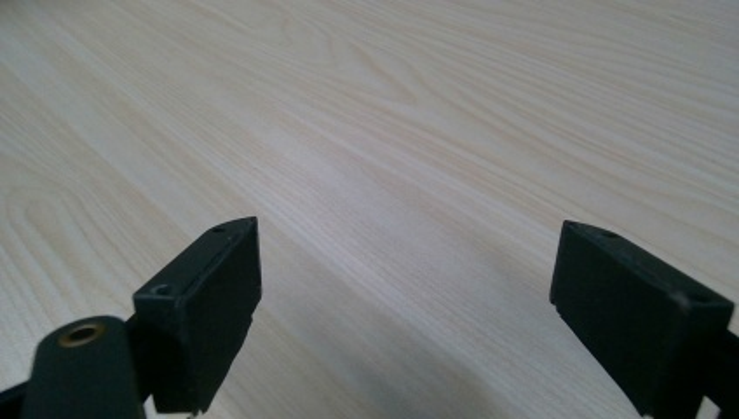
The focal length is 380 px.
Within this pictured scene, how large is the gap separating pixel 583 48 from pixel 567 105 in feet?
0.202

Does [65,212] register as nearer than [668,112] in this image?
Yes

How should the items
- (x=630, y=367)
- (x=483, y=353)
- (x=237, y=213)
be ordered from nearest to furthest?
1. (x=630, y=367)
2. (x=483, y=353)
3. (x=237, y=213)

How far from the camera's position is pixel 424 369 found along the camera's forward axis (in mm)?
131

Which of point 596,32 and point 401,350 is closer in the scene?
point 401,350

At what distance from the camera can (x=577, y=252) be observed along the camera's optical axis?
0.291 ft

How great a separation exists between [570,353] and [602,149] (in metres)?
0.110

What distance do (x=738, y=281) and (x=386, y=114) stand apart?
0.168 metres

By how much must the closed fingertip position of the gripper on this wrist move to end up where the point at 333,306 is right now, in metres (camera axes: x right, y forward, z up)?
(-0.022, 0.031, -0.030)

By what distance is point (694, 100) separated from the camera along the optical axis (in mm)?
212

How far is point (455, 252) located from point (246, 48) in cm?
18.3

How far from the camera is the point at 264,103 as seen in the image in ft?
0.683

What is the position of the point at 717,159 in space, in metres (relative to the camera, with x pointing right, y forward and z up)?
(0.173, 0.187, 0.024)

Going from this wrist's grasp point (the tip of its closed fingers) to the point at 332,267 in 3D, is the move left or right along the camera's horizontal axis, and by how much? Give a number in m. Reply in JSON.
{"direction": "left", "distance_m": 0.024}

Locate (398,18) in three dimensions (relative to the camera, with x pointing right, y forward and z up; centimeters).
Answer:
(2.0, 25.9, 13.1)

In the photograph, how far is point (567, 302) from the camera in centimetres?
9.4

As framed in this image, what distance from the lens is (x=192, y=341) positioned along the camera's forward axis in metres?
0.064

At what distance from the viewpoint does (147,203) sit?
0.170 metres

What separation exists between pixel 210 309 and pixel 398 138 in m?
0.142

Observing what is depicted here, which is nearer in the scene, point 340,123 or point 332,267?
point 332,267

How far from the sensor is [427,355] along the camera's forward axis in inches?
5.26

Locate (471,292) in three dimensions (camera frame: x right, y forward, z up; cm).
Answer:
(4.0, 14.7, -3.2)

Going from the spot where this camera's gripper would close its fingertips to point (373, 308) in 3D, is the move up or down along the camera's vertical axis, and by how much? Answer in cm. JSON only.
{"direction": "down", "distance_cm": 3.1}

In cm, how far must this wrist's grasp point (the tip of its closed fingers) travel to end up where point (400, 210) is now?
5.7

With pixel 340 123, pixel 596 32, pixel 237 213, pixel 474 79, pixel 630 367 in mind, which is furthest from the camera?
pixel 596 32

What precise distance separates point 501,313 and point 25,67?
0.297 m

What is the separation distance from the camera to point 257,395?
0.126 m
